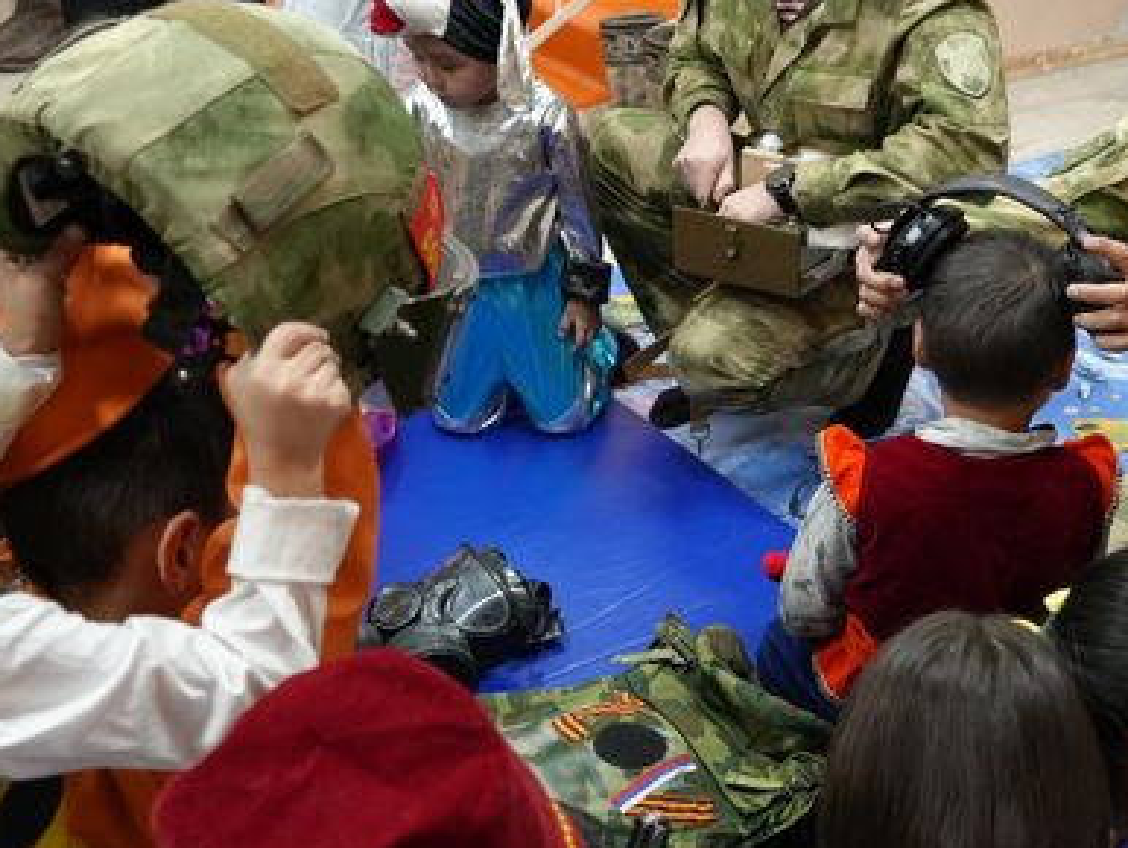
**Question:** Let me check the distance from the black headphones at 951,226 to the helmet with camouflage cover at 235,176. I need it in centimetres.
**Answer:** 81.3

**Question:** How big is the depth gap between the black headphones at 951,226 and the white sleeve at 144,662 in centimetres?
**Answer:** 76.9

**Question:** How far back from the lens is the helmet with camouflage cover at 235,176 in centimetres?
**Answer:** 118.6

**Question:** Which is at a greater distance from the camera, the point at 308,790 or the point at 507,124?
**Answer:** point at 507,124

**Question:** distance camera the point at 360,779
I need it in centimetres.
**Answer:** 94.8

**Question:** From the camera, how far is the point at 857,805 in centimetres?
**Answer:** 119.6

